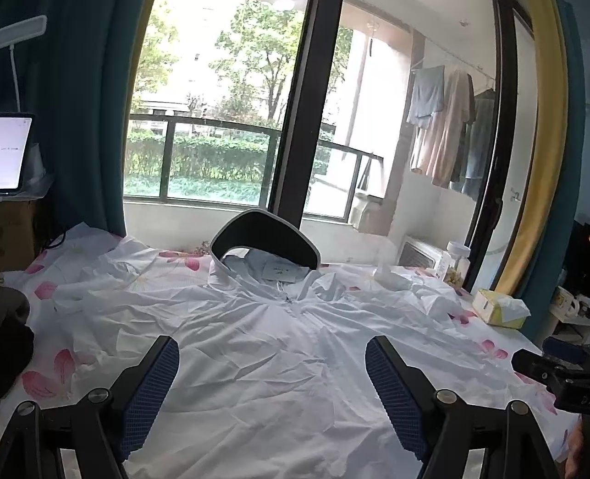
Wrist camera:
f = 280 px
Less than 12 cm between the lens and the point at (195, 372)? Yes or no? No
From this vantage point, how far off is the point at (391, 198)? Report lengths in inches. 89.1 in
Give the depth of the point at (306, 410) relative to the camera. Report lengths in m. 0.245 m
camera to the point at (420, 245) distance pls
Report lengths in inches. 87.6 in
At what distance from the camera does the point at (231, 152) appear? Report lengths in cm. 192.0 cm
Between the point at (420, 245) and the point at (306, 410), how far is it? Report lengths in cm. 224.0 cm
